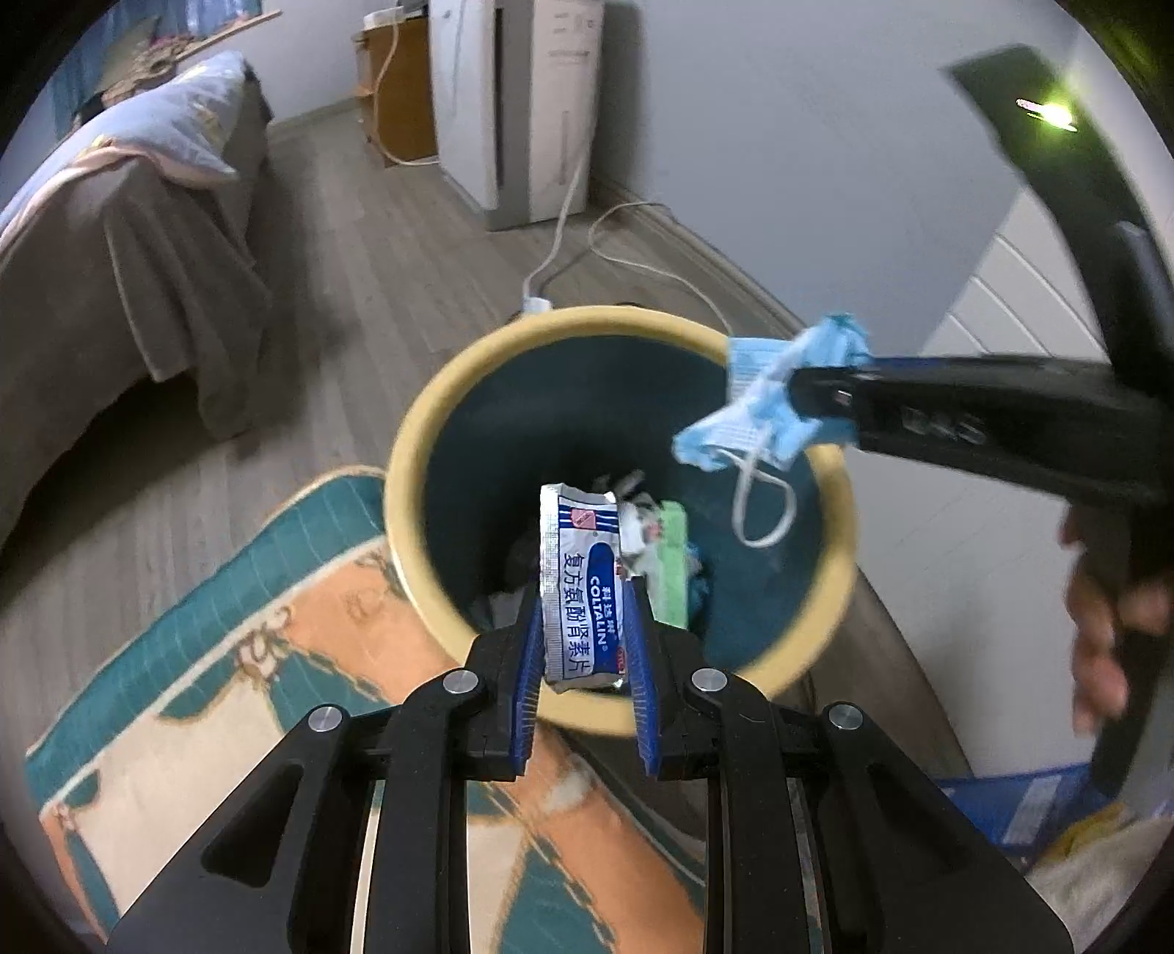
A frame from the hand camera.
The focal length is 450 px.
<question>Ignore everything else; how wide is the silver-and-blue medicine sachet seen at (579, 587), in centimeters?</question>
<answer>roughly 2.2 centimeters</answer>
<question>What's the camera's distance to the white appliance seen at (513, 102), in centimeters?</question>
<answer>roughly 56.7 centimeters</answer>
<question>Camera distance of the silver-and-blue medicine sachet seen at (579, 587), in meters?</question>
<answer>roughly 0.116 meters</answer>
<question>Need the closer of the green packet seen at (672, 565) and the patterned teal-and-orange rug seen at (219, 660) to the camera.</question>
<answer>the patterned teal-and-orange rug</answer>
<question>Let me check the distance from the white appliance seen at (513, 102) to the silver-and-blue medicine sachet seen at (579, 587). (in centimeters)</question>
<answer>roughly 83.4 centimeters</answer>
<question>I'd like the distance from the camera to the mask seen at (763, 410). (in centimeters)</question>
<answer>roughly 16.3 centimeters</answer>
